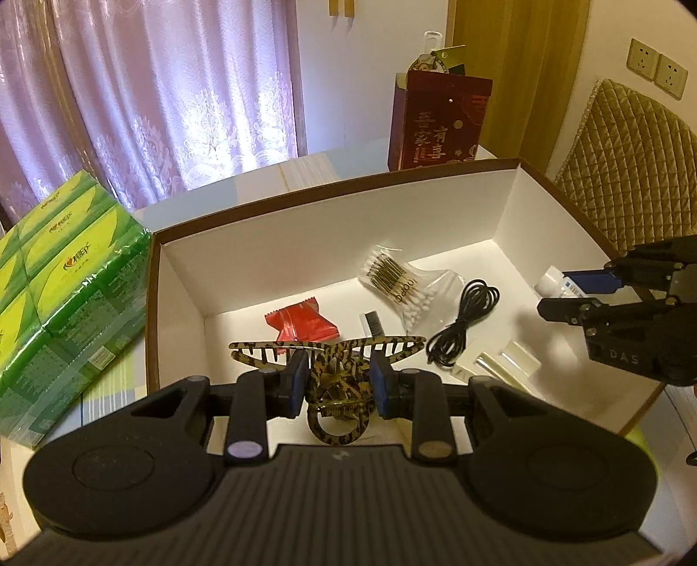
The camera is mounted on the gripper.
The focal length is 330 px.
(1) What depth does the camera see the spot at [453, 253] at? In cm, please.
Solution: 34.6cm
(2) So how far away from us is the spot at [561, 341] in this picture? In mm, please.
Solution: 273mm
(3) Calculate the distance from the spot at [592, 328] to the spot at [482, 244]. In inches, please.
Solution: 9.1in
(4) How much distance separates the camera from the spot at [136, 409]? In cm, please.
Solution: 6.8cm
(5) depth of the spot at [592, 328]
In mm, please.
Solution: 140mm
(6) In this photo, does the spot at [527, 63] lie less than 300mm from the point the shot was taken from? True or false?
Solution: false
